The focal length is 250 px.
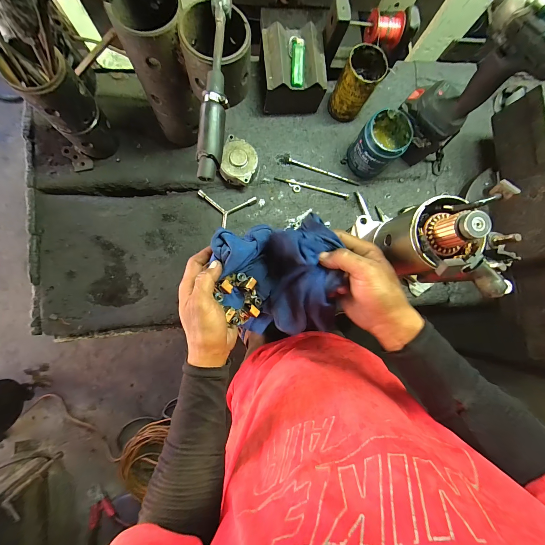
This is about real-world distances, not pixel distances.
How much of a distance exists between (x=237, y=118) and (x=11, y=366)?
1561 millimetres

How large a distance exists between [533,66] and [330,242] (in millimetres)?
374

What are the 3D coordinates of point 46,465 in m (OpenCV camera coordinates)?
(-1.045, 0.893, 1.156)

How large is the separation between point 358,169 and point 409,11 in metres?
0.27

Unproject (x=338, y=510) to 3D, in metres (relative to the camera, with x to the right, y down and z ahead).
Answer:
(0.048, 0.175, 0.184)

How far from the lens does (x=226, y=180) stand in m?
0.53

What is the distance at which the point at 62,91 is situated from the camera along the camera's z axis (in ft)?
1.16

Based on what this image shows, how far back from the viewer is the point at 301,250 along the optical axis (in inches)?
11.55

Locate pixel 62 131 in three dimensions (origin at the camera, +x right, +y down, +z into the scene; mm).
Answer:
(-356, -240, 424)

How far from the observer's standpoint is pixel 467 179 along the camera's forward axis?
1.966 feet

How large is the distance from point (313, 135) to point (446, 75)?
40.9 centimetres

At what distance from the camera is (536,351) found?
0.50 meters

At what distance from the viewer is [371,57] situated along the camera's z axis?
48.5 cm

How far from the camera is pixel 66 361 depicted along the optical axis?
4.186 feet

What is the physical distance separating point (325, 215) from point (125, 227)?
0.42 meters

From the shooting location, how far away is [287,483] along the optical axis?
0.23 m

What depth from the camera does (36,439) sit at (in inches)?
47.19

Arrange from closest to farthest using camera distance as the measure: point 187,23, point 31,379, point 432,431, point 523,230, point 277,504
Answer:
point 277,504, point 432,431, point 187,23, point 523,230, point 31,379

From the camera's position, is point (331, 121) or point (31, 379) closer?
point (331, 121)

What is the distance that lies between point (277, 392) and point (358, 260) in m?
0.24

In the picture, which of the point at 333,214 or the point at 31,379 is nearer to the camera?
the point at 333,214

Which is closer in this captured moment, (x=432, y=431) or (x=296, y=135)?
(x=432, y=431)

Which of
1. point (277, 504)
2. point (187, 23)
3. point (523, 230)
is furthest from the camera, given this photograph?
point (523, 230)
